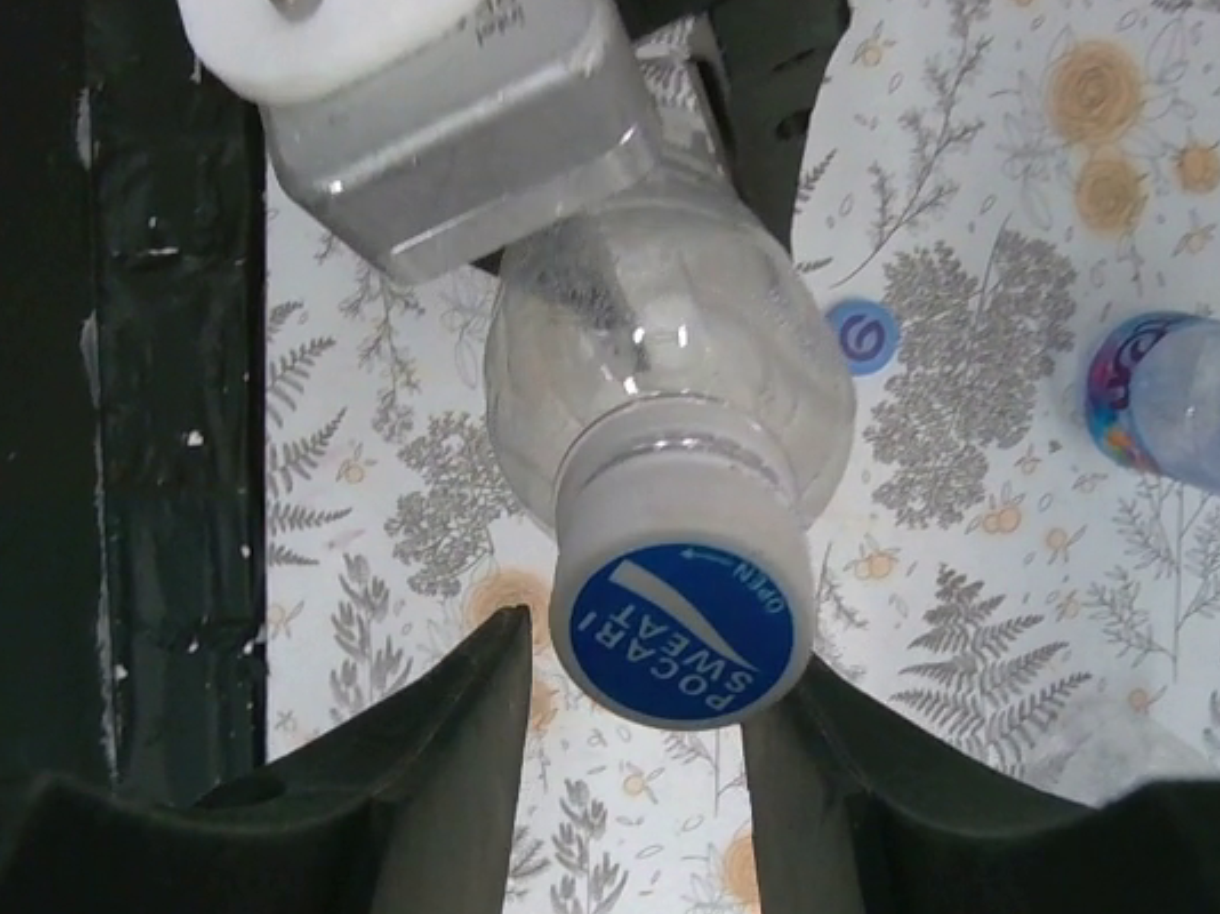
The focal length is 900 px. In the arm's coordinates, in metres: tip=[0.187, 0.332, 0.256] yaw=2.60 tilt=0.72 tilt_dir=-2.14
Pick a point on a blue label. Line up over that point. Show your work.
Blue label: at (679, 627)
Going straight down, the gripper lands at: (634, 625)
Error right in the image ≈ 0.004 m
Error up in the image ≈ 0.014 m
Image right, in the arm's axes = (cos(yaw), sin(yaw)) = (cos(2.60), sin(2.60)) = (-0.857, 0.516)
Image up, in the arm's axes = (-sin(yaw), cos(yaw)) = (-0.516, -0.857)
Move = error right × image right + error up × image up = 0.004 × (-0.857, 0.516) + 0.014 × (-0.516, -0.857) = (-0.011, -0.010) m
Target = tip + move = (0.187, 0.332) + (-0.011, -0.010) = (0.176, 0.322) m
Length of the move = √((-0.011)² + (-0.010)²) = 0.015 m
Lined up before moving (within 0.02 m)? 0.015 < 0.02, so yes
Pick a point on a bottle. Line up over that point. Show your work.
Bottle: at (1218, 407)
Going straight down, the gripper lands at: (634, 625)
Error right in the image ≈ 0.189 m
Error up in the image ≈ 0.031 m
Image right, in the arm's axes = (cos(yaw), sin(yaw)) = (cos(2.60), sin(2.60)) = (-0.857, 0.516)
Image up, in the arm's axes = (-sin(yaw), cos(yaw)) = (-0.516, -0.857)
Move = error right × image right + error up × image up = 0.189 × (-0.857, 0.516) + 0.031 × (-0.516, -0.857) = (-0.178, 0.071) m
Target = tip + move = (0.187, 0.332) + (-0.178, 0.071) = (0.009, 0.403) m
Length of the move = √((-0.178)² + 0.071²) = 0.192 m
Lined up before moving (within 0.02 m)? 0.192 ≥ 0.02, so no
